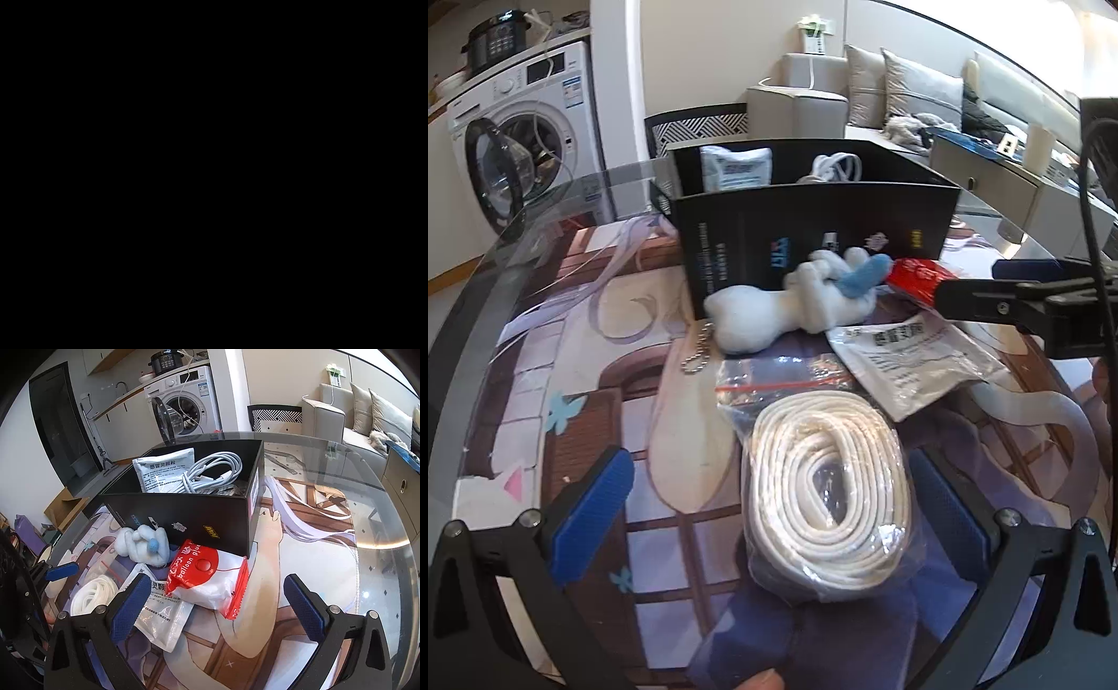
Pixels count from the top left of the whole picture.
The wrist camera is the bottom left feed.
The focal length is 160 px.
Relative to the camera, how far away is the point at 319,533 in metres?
0.154

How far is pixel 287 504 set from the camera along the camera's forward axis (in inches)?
7.53

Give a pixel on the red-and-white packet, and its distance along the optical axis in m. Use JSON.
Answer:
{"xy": [210, 577], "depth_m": 0.113}

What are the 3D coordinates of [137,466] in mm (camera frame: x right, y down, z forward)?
(-104, -84, 177)

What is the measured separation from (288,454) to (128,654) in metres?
0.518

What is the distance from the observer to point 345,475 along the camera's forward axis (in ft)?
1.077

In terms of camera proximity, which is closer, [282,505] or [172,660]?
[172,660]

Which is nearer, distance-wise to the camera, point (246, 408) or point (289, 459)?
point (289, 459)

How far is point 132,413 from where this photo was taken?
1.172 m

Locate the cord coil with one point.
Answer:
(92,593)

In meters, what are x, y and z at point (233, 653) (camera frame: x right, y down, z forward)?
(0.012, 0.095, 0.098)

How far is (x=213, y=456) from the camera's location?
17.4 cm

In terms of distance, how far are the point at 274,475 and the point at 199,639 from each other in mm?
273

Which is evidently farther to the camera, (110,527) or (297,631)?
(110,527)

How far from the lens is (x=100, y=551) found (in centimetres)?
19.6

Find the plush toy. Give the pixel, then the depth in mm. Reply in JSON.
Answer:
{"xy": [147, 546], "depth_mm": 146}

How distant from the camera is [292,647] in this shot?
0.091 meters

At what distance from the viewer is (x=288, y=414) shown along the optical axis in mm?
1131

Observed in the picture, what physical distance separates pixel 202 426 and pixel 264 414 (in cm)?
68.7

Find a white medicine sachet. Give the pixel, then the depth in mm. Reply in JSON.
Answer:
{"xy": [160, 467], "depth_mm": 196}

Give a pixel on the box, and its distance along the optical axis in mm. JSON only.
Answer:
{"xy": [184, 517], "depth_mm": 132}

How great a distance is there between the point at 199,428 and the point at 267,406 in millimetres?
733
